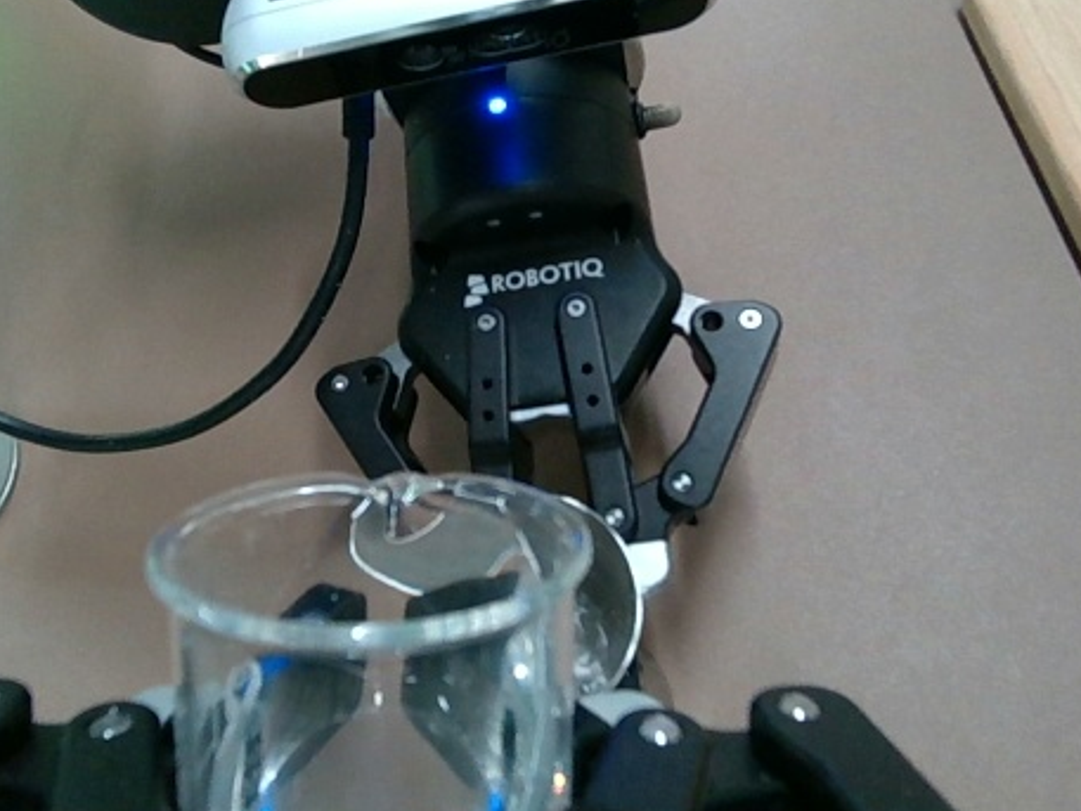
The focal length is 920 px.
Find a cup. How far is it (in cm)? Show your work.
Position in the image: (377, 627)
Edge pixels: (178, 675), (571, 675)
Span in pixels = 571 - 178 = 393 px
Physical span ≈ 4.5 cm
Distance from the camera = focal length · physical span / span in pixels = 920 · 4.5 / 393 = 10.5 cm
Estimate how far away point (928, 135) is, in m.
0.348
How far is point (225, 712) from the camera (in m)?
0.101
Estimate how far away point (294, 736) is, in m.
0.110
